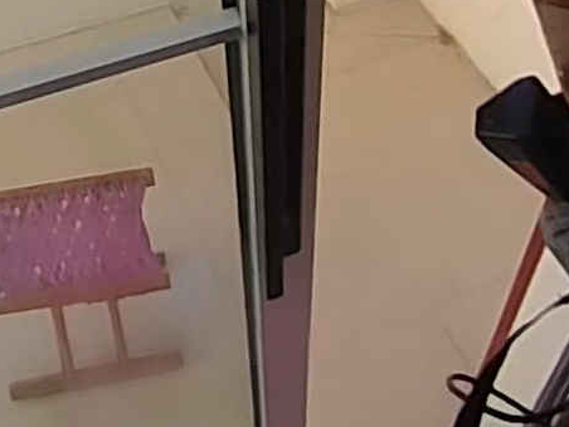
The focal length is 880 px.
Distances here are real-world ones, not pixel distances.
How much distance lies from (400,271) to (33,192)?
710mm

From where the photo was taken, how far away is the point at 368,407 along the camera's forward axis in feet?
5.657

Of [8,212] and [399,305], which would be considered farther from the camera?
[399,305]

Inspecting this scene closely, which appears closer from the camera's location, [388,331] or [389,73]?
[388,331]

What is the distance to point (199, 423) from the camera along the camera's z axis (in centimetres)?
161.1

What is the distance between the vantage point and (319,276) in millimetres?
1814

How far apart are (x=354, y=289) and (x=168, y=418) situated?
1.450ft

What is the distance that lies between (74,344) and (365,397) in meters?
0.569

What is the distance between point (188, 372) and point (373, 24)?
1006mm

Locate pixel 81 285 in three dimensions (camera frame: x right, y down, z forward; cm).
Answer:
(-32.8, 11.6, 142.5)

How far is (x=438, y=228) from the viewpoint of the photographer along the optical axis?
1.693 meters

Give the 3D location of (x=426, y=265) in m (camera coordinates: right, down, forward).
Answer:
(0.275, 0.100, 1.698)

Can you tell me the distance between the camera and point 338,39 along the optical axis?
220.4cm

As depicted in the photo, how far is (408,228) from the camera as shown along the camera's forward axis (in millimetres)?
1723

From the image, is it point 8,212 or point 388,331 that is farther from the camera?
point 388,331

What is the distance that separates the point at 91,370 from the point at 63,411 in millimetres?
87

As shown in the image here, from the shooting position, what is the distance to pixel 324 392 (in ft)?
5.769

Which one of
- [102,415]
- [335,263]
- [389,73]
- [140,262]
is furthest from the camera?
[389,73]

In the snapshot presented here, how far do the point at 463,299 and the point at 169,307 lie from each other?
0.550 m

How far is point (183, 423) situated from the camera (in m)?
1.618

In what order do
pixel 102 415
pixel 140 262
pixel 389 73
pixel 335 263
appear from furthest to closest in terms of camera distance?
pixel 389 73, pixel 335 263, pixel 102 415, pixel 140 262

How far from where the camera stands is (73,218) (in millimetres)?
1477

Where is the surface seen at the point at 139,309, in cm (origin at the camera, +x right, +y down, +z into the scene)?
(-26.7, 17.6, 161.8)
